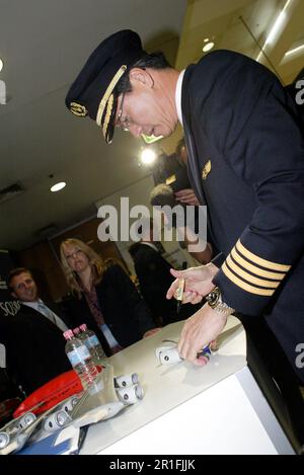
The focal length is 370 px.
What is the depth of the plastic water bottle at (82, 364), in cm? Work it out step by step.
Endpoints: (67, 329), (97, 390)
True size ≈ 23.3 cm
Size in pixels = sqrt((97 - 67)^2 + (390 - 329)^2) = 68 px
Distance = focal length * true size / size in pixels = 370 * 23.3 / 68 = 126.8 cm
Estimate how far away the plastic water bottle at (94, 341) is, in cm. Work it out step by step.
Endpoints: (81, 324), (103, 360)
True size ≈ 20.5 cm
Size in pixels = sqrt((103 - 81)^2 + (360 - 324)^2) = 42 px
Distance = focal length * true size / size in pixels = 370 * 20.5 / 42 = 180.6 cm
